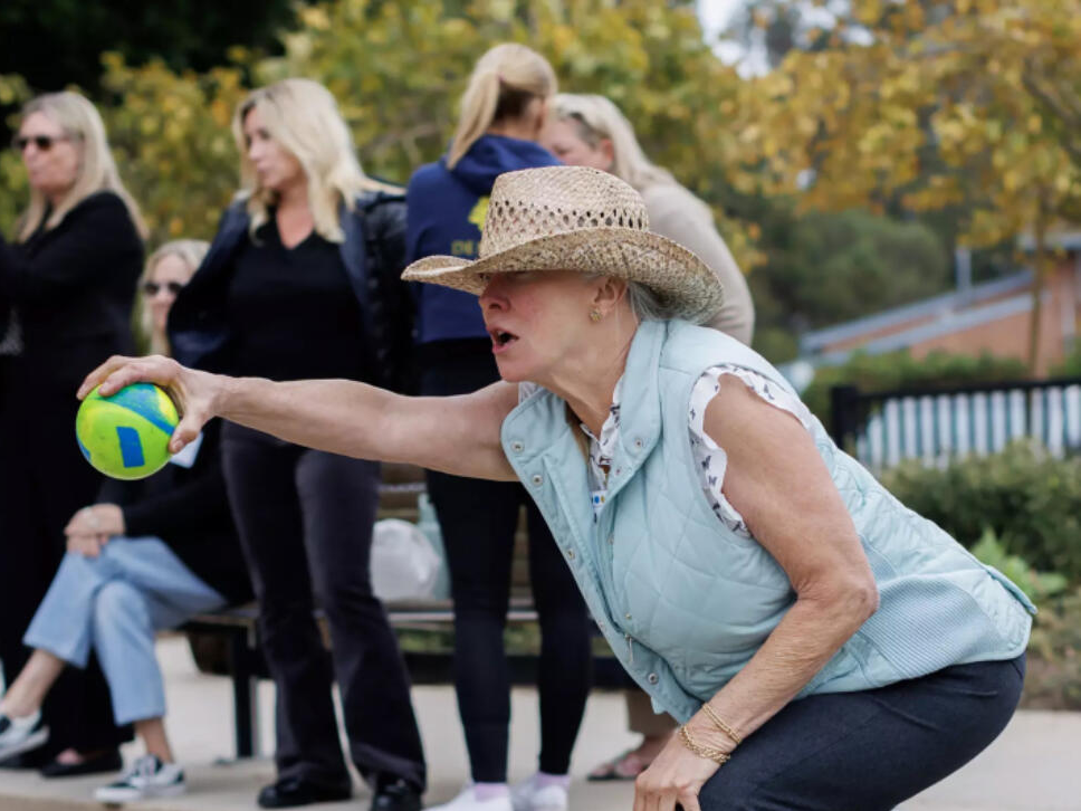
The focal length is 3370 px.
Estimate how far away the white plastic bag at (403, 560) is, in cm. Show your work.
Endpoints: (400, 519), (400, 602)
Actual size ≈ 26.4 cm
Size in pixels = 602 - 519 = 83 px
Distance from the camera = focal length · actual size / size in pixels = 3370 · 26.4 / 83 = 1071.9 cm
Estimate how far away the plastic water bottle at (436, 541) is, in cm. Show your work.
Endpoints: (421, 491), (444, 601)
Actual size ≈ 38.0 cm
Size in pixels = √((444 - 421)² + (601 - 491)²) = 112 px
Distance from the camera = focal length · actual size / size in pixels = 3370 · 38.0 / 112 = 1143.4 cm
